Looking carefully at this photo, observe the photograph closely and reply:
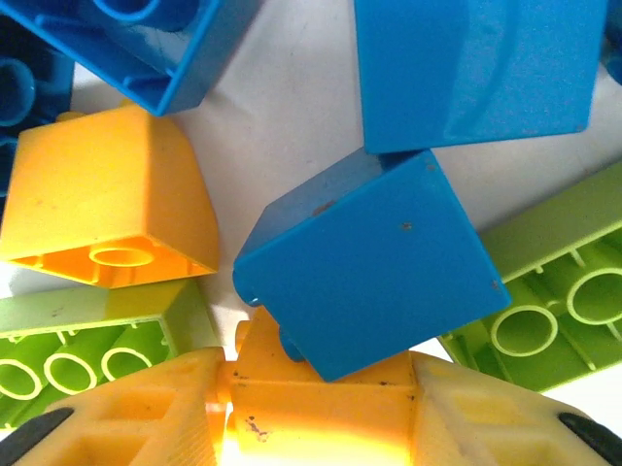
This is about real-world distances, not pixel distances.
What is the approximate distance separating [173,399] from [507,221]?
0.082 m

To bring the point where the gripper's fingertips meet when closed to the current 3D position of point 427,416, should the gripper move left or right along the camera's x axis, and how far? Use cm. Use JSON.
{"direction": "right", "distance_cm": 1.8}

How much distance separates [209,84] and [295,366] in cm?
6.1

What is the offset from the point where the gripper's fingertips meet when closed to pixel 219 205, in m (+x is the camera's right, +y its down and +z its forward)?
(-0.024, -0.041, 0.002)

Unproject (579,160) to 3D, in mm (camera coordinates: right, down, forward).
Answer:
(60, -16, 84)

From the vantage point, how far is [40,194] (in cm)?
7.2

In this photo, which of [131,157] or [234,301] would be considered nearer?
[131,157]

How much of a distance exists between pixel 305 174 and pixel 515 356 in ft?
0.211

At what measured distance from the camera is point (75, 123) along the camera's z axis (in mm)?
76

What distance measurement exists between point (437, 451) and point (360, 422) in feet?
0.068

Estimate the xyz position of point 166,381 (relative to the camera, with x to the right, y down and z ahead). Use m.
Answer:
(-0.028, 0.029, 0.074)

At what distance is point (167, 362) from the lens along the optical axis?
0.083 metres

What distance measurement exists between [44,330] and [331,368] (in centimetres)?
6.8

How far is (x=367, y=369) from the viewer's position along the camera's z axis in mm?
77

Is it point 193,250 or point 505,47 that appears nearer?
point 505,47

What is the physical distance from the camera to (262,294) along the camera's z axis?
0.222ft

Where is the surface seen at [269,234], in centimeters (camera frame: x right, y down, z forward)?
(-0.7, 0.0, 6.8)

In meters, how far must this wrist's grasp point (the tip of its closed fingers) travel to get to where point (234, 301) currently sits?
0.029

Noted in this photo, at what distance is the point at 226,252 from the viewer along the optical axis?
0.101 meters

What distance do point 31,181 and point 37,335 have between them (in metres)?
0.047

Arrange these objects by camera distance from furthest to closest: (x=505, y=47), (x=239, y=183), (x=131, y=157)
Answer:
(x=239, y=183) → (x=131, y=157) → (x=505, y=47)

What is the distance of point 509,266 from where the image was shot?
76 mm

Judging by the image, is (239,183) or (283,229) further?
(239,183)

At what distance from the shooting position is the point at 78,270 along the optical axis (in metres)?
0.088

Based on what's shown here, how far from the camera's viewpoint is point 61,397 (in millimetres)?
103

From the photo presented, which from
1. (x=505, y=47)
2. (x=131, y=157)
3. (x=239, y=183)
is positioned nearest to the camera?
(x=505, y=47)
